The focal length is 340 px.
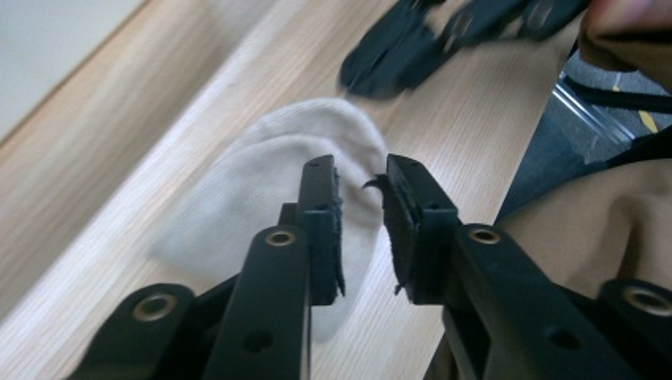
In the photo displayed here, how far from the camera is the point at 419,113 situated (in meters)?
0.20

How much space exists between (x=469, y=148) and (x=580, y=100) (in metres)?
1.16

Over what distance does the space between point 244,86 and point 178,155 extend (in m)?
0.05

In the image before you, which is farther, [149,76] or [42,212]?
[149,76]

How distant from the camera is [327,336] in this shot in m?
0.16

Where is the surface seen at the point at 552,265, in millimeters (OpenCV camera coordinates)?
(141, 49, 221)

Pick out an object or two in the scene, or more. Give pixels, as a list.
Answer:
- sock [262,190]

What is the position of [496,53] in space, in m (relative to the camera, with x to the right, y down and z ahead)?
(0.105, -0.089, 0.221)

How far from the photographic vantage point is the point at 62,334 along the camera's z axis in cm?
13.2

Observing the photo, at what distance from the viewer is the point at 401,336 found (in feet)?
0.56

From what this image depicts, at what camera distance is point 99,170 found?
145mm

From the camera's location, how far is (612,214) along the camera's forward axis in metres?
0.23

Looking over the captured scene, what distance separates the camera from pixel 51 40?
0.14 meters

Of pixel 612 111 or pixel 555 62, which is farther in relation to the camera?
pixel 612 111

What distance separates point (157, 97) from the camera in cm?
15.7

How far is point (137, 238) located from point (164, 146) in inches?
1.65

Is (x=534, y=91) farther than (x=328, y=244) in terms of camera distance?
Yes
